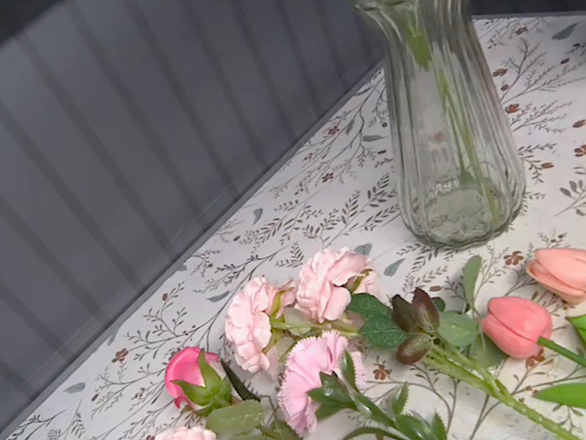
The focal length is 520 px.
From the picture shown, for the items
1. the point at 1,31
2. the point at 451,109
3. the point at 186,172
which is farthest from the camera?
the point at 186,172

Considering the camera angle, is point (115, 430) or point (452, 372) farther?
point (115, 430)

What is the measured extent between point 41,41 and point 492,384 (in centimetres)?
48.6

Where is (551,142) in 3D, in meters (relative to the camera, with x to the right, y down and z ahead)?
(0.237, -0.062, 0.512)

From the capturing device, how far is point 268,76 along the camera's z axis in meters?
0.693

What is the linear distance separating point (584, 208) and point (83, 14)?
0.486 meters

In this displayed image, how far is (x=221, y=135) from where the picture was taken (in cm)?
66.6

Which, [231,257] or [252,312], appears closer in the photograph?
[252,312]

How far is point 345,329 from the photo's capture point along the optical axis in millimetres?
408

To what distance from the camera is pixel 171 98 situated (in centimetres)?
61.3

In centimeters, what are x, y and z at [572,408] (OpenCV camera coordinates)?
(17.3, 11.1, 32.4)

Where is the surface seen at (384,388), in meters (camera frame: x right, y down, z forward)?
(0.069, 0.122, 0.391)

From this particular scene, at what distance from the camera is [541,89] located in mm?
576

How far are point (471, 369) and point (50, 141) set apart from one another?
446 mm

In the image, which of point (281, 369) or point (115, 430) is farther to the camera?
point (115, 430)

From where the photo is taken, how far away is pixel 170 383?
432 millimetres

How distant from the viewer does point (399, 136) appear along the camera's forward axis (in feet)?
1.401

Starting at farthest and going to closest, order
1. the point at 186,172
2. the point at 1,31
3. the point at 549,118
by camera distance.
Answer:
the point at 186,172, the point at 549,118, the point at 1,31

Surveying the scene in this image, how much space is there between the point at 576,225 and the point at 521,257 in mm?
47

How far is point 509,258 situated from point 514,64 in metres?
0.282

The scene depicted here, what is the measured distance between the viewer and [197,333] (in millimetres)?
516

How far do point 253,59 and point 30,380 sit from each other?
0.444 metres

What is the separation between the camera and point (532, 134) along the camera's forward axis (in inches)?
20.88
